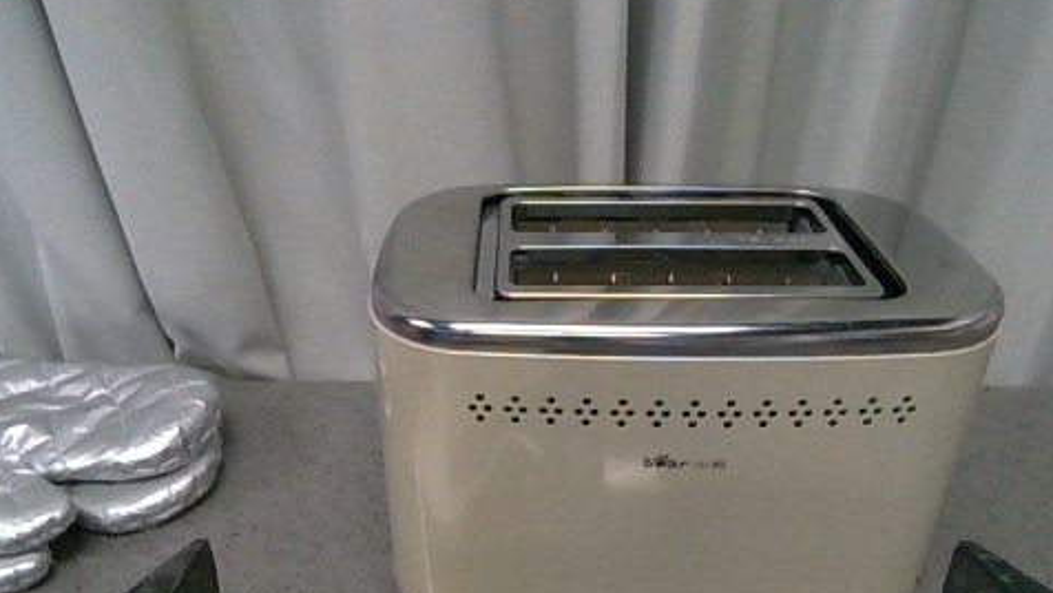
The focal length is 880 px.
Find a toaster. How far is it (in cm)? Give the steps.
Pixel: (680, 406)
Edges: (381, 418), (967, 418)
Apparent size = 967 - 381 = 586 px
True size ≈ 23.0 cm
Distance from the camera = focal length * true size / apparent size = 880 * 23.0 / 586 = 34.5 cm
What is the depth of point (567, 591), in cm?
38.1
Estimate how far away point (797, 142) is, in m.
0.574
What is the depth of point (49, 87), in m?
0.503
